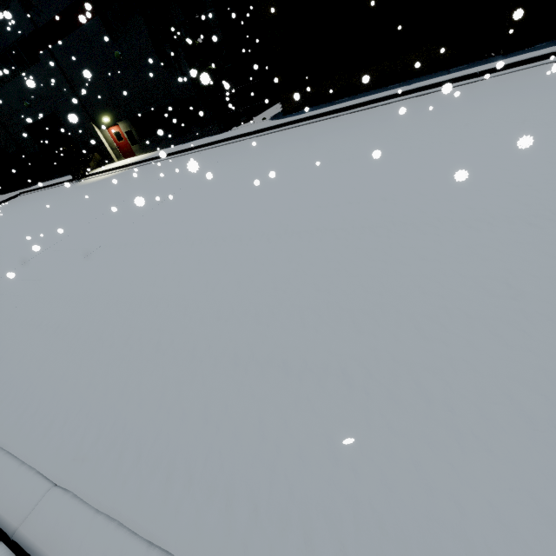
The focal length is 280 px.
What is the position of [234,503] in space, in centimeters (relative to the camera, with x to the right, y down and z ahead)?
(-33, 171, 211)

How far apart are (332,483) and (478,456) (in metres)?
1.03

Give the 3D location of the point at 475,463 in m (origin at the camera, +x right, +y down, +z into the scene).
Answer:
(1.35, 1.27, 1.90)

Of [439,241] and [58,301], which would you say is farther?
[58,301]

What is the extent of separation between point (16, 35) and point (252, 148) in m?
20.6

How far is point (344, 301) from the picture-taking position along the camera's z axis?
3451 mm

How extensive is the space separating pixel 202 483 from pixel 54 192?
26.0 metres

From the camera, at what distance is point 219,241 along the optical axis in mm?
5887

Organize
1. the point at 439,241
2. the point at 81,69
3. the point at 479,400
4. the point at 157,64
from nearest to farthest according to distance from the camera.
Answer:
the point at 479,400, the point at 439,241, the point at 157,64, the point at 81,69

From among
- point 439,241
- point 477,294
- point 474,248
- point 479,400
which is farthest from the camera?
point 439,241

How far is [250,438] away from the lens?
247cm

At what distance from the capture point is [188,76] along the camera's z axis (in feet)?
54.3

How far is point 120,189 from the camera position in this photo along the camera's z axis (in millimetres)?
13938

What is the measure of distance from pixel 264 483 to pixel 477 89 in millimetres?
12950

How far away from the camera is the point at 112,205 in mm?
11633

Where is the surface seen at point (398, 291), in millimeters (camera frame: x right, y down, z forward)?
(1443, 161, 3334)

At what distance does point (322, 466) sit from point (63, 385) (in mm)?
3562

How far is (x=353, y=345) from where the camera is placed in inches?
114

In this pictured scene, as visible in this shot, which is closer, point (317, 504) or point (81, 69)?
point (317, 504)

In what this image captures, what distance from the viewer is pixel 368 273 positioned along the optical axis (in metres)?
3.72

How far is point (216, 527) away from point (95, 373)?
2649 mm

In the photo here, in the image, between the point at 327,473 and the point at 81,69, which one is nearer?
the point at 327,473

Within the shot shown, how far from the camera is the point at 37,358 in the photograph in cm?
441
